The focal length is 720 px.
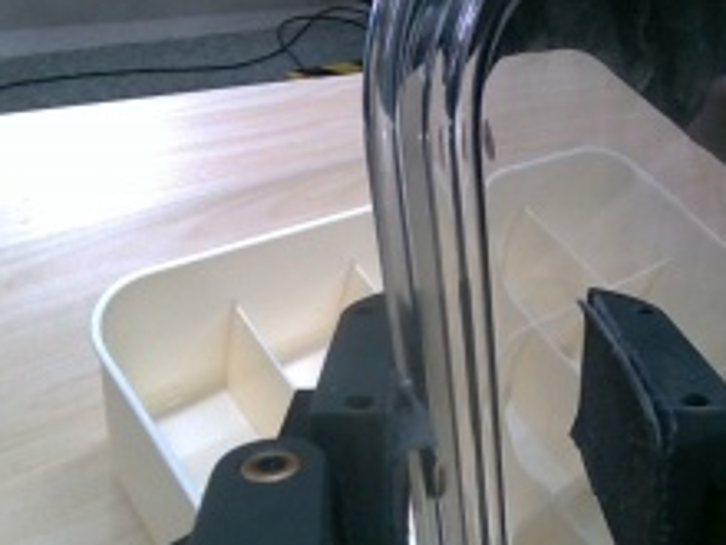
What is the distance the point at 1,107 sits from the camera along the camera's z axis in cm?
135.8

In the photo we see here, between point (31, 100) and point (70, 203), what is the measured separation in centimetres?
116.8

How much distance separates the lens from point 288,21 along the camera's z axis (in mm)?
1893

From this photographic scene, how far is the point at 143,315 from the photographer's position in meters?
0.248

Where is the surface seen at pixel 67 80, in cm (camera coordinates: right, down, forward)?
(-56.8, -37.0, 146.1)

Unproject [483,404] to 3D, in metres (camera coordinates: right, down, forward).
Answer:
(0.014, 0.016, 0.084)

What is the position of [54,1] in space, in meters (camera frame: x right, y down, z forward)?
(-0.655, -0.578, 1.621)

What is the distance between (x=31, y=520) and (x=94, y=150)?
20.3 centimetres

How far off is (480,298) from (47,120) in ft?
1.210

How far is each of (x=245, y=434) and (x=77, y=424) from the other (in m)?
0.063

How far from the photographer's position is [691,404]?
71 mm

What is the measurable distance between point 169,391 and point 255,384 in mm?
34

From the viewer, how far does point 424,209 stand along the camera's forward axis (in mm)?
82

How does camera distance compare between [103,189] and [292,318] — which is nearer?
[292,318]

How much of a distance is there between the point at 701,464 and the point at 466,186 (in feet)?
0.125

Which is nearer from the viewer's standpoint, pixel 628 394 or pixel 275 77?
pixel 628 394

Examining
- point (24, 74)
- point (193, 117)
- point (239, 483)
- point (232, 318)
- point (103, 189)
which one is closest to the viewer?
point (239, 483)

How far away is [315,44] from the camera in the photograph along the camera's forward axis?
1851mm

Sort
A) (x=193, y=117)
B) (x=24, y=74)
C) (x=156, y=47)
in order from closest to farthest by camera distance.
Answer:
(x=193, y=117), (x=24, y=74), (x=156, y=47)

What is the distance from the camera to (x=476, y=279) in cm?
8.1

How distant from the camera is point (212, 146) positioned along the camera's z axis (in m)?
0.417

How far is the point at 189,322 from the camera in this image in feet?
0.876

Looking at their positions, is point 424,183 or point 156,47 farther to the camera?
point 156,47
